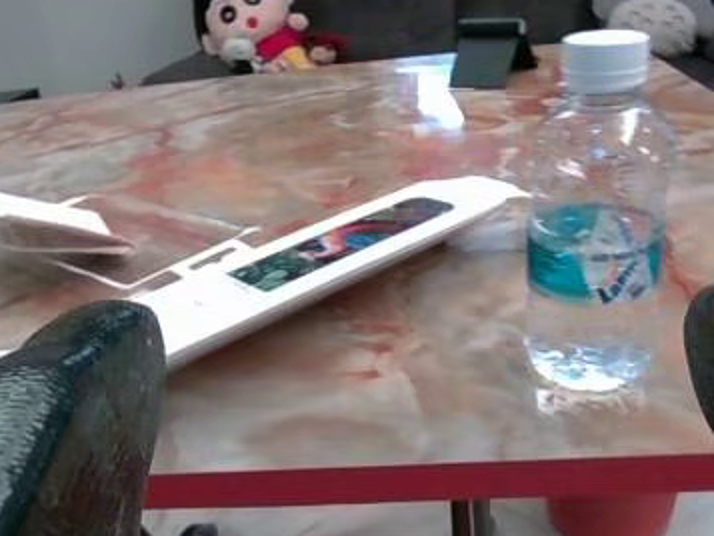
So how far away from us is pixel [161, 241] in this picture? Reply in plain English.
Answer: Estimated at 54.0 centimeters.
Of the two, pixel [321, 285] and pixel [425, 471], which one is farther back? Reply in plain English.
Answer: Pixel [321, 285] is further away.
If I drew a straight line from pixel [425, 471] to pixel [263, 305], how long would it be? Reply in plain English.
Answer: ~10.8 centimeters
